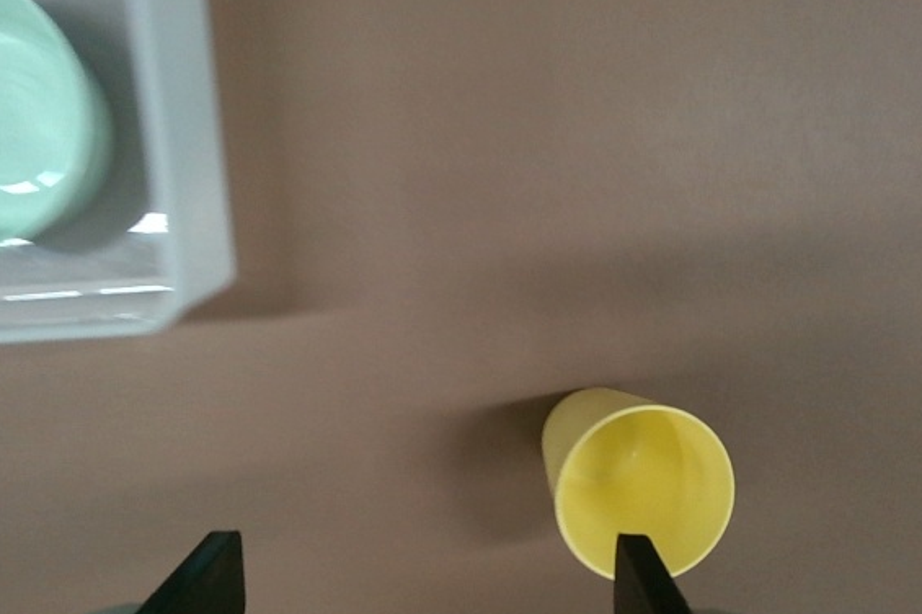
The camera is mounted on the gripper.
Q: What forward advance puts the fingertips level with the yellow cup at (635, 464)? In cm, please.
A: ~17.6 centimeters.
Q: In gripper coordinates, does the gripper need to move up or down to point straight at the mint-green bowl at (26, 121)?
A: Up.
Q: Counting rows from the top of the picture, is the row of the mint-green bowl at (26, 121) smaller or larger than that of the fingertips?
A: Smaller.
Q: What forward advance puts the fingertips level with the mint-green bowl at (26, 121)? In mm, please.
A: ~154 millimeters.
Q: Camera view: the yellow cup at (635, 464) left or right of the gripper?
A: Right.
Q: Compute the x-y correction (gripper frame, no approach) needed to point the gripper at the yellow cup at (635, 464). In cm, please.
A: Right: 10.0 centimeters, down: 2.5 centimeters.
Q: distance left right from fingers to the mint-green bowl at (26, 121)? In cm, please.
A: Left: 20.5 centimeters.
